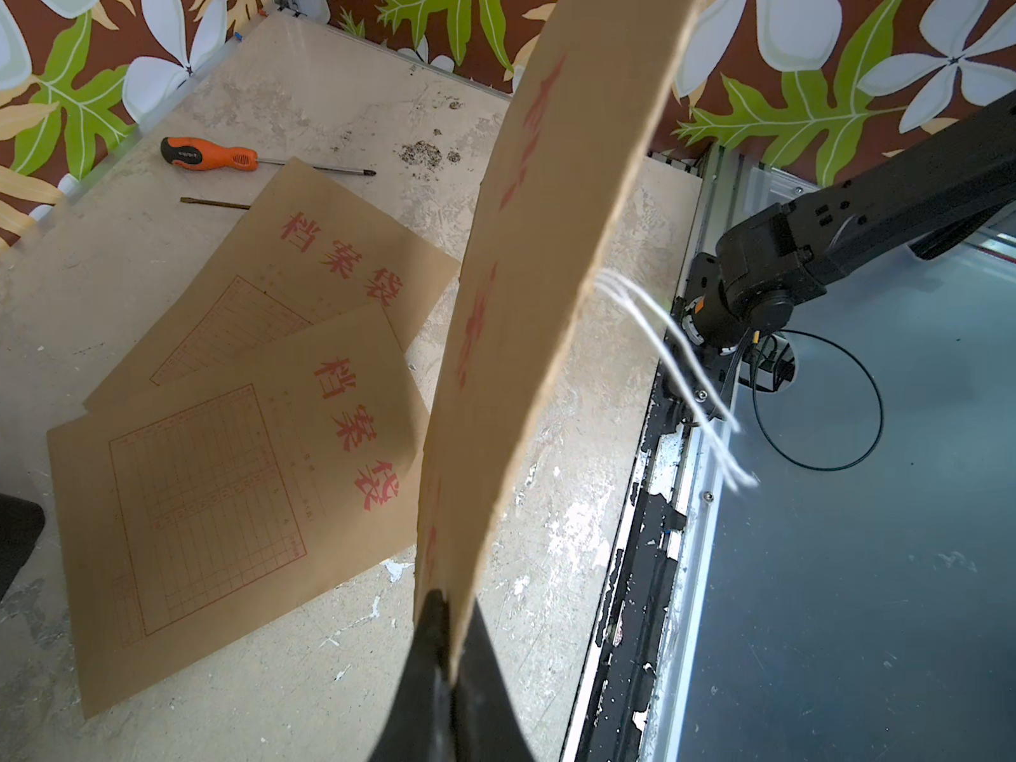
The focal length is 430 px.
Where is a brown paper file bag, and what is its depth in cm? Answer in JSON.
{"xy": [240, 485], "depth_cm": 39.6}
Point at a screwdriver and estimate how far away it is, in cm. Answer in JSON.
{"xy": [198, 154], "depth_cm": 51.9}
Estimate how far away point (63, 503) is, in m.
0.383
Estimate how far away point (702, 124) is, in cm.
61.7
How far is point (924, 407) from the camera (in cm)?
49.0
